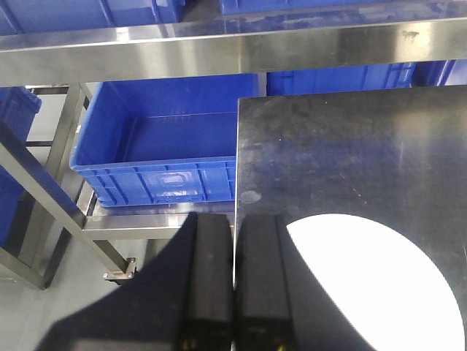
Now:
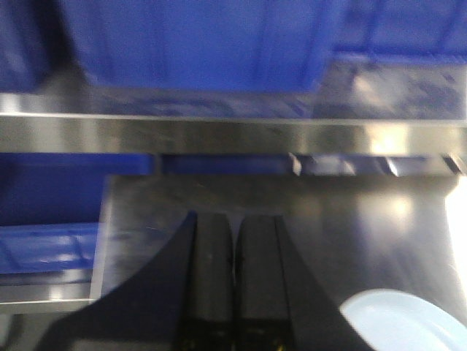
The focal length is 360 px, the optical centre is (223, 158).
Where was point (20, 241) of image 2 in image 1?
[156, 175]
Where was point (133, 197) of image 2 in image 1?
[260, 115]
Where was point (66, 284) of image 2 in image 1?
hidden
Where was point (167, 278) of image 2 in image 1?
on the gripper
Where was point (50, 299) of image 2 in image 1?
hidden
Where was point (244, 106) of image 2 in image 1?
[372, 12]
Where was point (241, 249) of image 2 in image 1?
on the gripper
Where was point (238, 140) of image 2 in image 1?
[365, 48]
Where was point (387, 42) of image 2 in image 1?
out of view
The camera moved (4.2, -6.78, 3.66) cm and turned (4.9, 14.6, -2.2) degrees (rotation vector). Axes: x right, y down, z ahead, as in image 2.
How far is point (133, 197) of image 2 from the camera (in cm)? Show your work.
Same point in image 1: (260, 115)
Lens distortion: small
Corrected for the turn = (260, 115) rotated by (-4.9, -14.6, 2.2) degrees = (169, 146)
Disparity in y = 146 - 197 = -51 px
Pixels from centre = 146 - 158 = -12 px
Depth = (focal length * move down - pixels from centre * move ahead) / disparity = (360 * (-6.78) - (-12) * 3.66) / (-51) = (-2440.8 - (-43.92)) / (-51) = -2396.88 / (-51) = 47.0 cm
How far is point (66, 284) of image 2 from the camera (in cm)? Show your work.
Same point in image 1: hidden, so can't triangulate
Estimated depth: about 79.6 cm
